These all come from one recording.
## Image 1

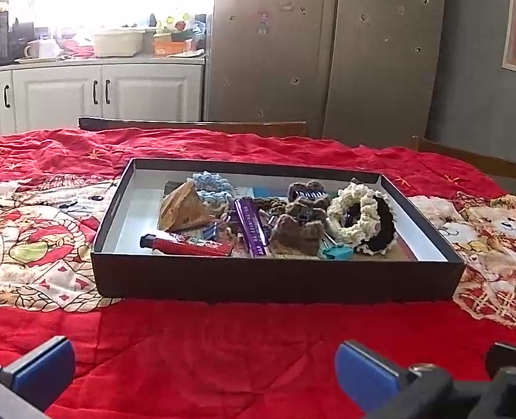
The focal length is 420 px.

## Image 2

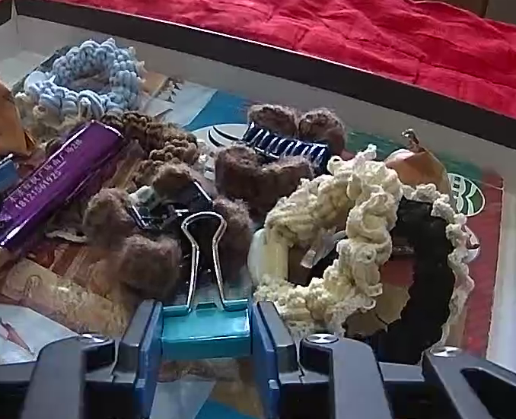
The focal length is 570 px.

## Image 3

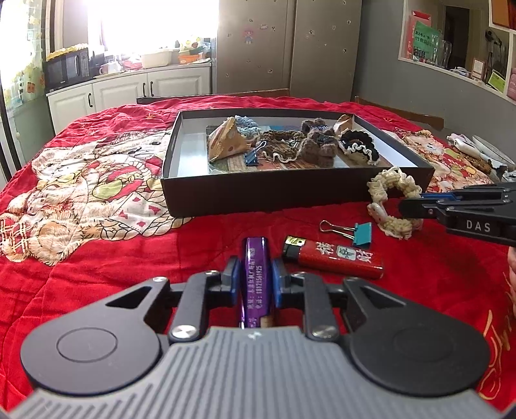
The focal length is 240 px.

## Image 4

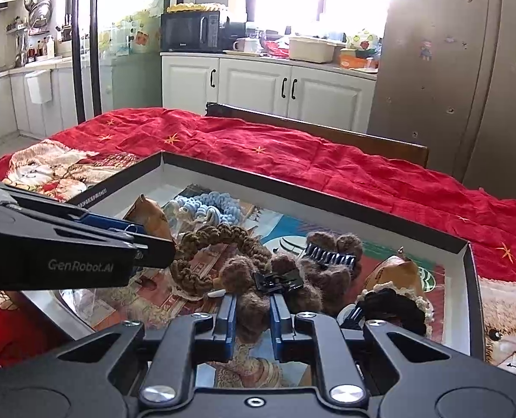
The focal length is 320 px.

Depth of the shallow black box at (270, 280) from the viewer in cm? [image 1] 31.9
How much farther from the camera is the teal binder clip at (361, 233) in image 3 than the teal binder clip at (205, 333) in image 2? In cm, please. 5.8
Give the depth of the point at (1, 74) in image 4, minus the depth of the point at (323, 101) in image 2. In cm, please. 210.9
